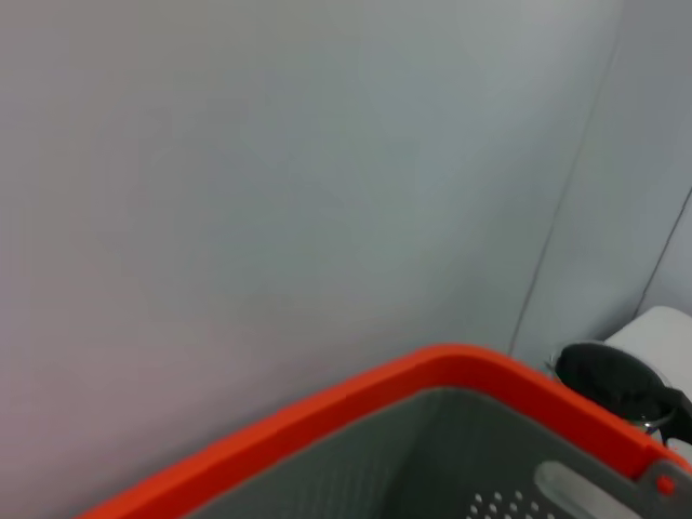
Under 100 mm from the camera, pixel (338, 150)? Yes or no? no
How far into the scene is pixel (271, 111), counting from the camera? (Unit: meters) 0.257 m
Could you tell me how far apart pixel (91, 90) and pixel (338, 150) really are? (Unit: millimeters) 114 mm
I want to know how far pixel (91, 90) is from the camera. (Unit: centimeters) 20.7 cm
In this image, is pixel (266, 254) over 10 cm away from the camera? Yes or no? yes
